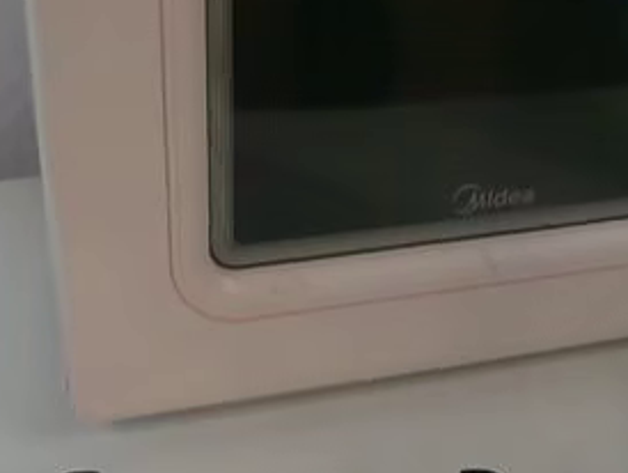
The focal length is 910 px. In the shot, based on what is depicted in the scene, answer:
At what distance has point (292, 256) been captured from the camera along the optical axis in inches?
13.46

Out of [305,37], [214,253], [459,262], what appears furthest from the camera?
[459,262]

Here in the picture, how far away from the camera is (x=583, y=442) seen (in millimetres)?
365

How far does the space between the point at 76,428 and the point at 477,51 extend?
0.21m

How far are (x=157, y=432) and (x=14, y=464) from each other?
56 mm

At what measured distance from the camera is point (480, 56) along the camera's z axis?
32.7 cm

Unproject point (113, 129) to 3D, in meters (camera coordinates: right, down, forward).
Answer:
(-0.065, -0.034, 0.287)

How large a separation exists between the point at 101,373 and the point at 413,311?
4.89 inches

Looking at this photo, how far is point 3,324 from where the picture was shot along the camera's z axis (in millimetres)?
424

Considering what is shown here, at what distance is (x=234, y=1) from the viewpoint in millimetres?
283

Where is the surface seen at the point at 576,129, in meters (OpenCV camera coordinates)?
(0.100, -0.042, 0.359)

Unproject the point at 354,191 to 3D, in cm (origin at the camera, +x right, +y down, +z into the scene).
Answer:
(1.4, -1.7, 33.8)

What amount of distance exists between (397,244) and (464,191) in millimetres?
32

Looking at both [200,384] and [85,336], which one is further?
[200,384]

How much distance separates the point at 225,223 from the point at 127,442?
9.9 centimetres

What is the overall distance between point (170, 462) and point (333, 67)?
0.520 feet

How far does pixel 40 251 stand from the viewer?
489 millimetres

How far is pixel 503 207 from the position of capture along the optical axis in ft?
1.20

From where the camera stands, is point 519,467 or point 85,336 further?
point 519,467

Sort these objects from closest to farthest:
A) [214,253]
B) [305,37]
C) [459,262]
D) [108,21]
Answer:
[108,21] → [305,37] → [214,253] → [459,262]

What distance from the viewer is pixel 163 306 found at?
12.86 inches

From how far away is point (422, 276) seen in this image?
361 mm

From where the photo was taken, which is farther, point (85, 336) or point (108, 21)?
point (85, 336)
